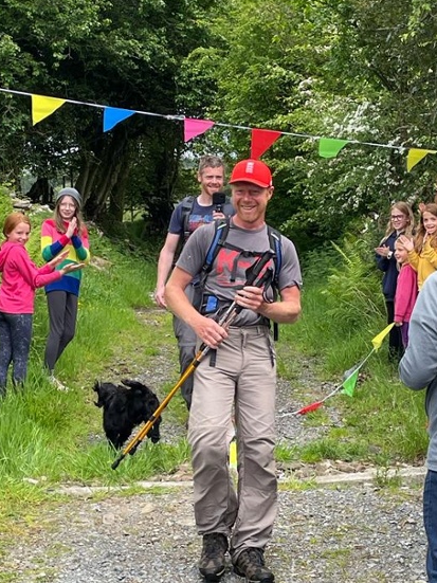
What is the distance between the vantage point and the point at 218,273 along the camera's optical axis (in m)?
4.28

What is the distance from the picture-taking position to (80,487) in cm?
558

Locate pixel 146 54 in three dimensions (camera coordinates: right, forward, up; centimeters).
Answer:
(-191, 2209, 629)

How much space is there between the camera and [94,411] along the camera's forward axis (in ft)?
24.9

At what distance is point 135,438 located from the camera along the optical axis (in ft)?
17.5

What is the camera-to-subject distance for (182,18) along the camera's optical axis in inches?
920

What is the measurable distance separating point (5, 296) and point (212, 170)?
2.17m

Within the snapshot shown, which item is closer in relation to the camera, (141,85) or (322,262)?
(322,262)

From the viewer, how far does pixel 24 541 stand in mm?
4623

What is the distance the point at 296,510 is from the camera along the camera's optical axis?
519 centimetres

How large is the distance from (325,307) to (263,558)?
8.48 meters

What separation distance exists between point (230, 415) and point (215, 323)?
47cm

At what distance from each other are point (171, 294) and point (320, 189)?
9.91m

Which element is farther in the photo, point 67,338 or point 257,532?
point 67,338

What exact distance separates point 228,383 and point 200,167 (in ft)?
7.73

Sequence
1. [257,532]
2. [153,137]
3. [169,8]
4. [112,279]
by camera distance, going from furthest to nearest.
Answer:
1. [153,137]
2. [169,8]
3. [112,279]
4. [257,532]

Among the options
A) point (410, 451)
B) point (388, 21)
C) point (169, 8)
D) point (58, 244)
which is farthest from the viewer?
point (169, 8)

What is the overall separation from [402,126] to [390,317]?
2.44 meters

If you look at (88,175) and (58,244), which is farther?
(88,175)

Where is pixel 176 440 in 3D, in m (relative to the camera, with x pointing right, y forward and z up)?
(-0.35, 6.90, -1.23)

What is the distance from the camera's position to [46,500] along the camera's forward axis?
526cm

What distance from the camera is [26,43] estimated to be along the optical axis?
2084cm

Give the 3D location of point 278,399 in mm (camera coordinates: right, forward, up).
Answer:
(608, 8461, -1090)
